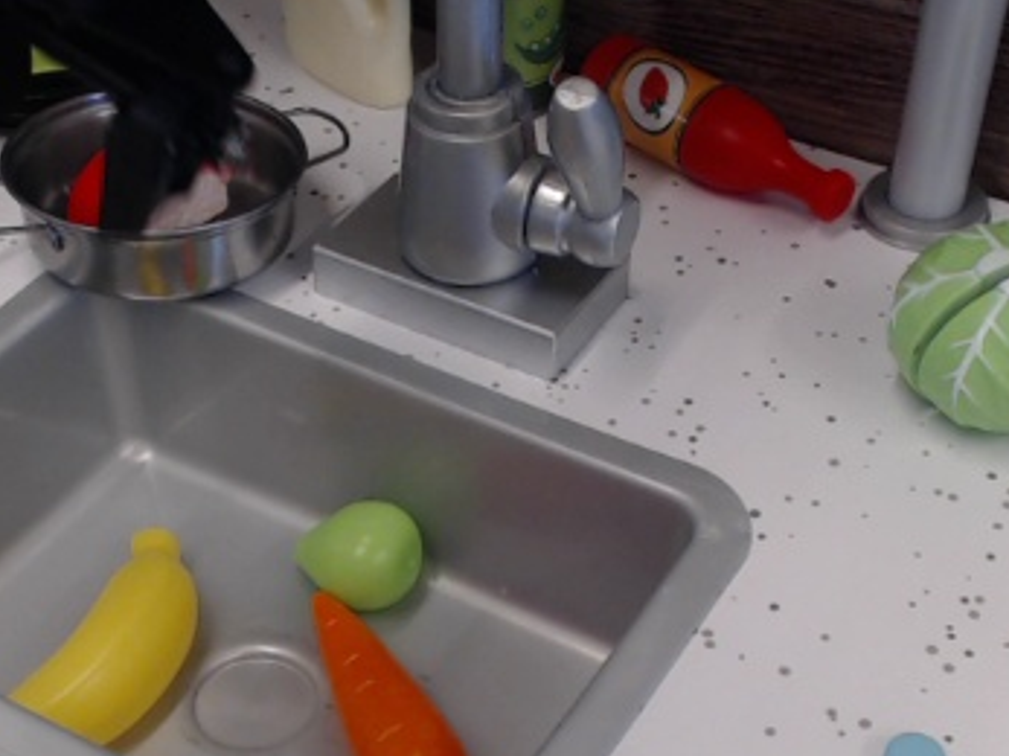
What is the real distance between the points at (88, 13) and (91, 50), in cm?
1.9
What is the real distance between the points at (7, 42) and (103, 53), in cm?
5.2
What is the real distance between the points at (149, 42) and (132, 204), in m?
0.047
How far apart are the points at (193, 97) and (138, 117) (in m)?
0.014
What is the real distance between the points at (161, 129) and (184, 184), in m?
0.046
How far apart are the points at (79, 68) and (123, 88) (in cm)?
1.3
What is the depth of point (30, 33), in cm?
42.5
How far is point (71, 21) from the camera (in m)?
0.420
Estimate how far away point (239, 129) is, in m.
0.418
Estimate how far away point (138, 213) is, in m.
0.435
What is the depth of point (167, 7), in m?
0.404
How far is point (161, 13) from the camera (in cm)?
40.3
